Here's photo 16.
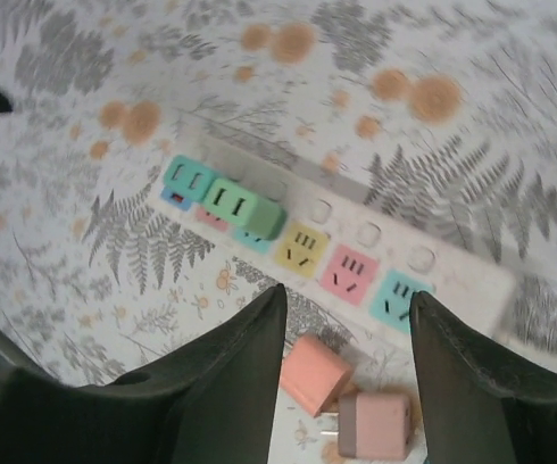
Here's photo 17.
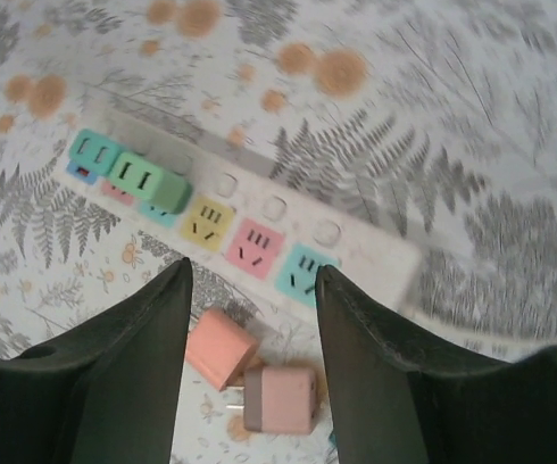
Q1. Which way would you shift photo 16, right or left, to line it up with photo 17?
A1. left

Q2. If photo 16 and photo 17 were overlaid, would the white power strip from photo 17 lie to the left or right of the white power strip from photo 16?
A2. left

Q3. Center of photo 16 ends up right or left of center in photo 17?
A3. left

